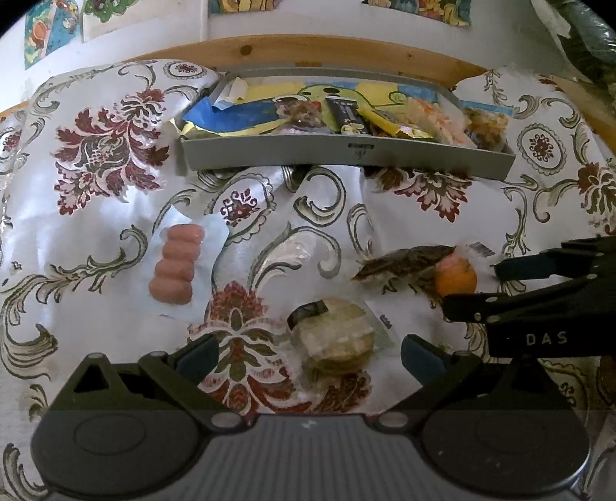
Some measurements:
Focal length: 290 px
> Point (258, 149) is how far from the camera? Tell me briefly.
0.24 m, roughly.
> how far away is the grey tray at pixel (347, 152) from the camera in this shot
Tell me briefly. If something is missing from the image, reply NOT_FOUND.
Depth: 0.25 m.
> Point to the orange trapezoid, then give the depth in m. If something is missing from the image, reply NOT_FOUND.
NOT_FOUND
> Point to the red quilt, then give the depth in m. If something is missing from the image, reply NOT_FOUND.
NOT_FOUND
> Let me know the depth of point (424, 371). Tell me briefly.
About 0.11 m.
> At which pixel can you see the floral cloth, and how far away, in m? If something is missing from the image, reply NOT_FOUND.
(96, 239), 0.19 m
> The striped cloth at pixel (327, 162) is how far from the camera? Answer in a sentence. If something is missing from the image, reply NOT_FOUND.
NOT_FOUND
